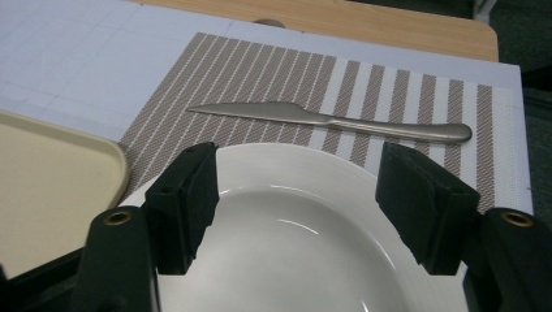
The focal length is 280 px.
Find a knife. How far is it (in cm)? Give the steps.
Pixel: (326, 120)
Edges: (203, 104), (472, 136)
Span in pixels = √((472 - 203)² + (136 - 104)²) = 271 px
True span ≈ 21.9 cm
Distance = focal length × true span / span in pixels = 280 × 21.9 / 271 = 22.6 cm
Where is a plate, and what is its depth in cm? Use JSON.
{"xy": [300, 239], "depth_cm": 18.5}
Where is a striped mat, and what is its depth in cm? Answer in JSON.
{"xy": [274, 72], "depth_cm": 26.6}
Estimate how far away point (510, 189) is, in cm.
19.8
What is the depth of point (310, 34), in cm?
29.2
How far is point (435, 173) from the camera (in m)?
0.08
